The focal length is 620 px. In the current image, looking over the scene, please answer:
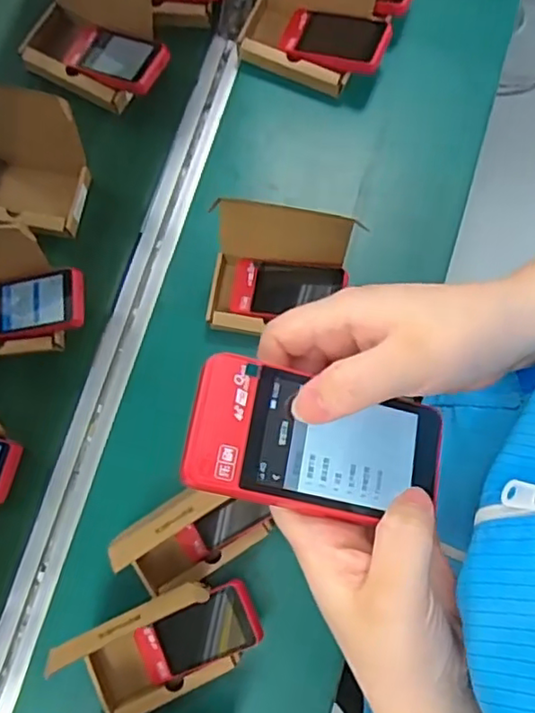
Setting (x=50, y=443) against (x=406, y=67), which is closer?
(x=50, y=443)

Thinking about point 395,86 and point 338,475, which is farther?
point 395,86

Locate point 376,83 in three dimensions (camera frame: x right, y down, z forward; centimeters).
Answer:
(13.0, -32.3, 76.2)

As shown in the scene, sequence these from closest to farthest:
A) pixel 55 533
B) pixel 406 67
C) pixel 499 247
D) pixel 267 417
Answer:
pixel 267 417
pixel 55 533
pixel 406 67
pixel 499 247

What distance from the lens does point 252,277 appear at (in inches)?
26.92

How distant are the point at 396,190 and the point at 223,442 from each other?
0.57 m

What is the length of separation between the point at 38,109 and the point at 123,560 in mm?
497

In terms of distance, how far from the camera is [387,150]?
2.485ft

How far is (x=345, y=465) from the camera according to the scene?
0.28 meters

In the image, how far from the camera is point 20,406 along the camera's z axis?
68.3 centimetres

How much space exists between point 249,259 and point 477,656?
50.7 centimetres

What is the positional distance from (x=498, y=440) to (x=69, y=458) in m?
0.47

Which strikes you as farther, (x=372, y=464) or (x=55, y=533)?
(x=55, y=533)

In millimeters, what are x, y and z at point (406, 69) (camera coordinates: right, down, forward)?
(166, -341, 764)

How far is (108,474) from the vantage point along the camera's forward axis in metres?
0.68

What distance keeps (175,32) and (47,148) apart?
0.851ft

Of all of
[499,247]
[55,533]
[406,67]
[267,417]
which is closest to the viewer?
[267,417]

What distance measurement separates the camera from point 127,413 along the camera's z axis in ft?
2.31

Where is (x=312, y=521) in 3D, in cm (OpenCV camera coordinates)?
(2.1, 7.6, 27.7)

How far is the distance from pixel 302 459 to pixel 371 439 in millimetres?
37

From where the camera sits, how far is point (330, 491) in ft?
0.91

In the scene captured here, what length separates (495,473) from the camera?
266mm

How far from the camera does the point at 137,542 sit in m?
0.53
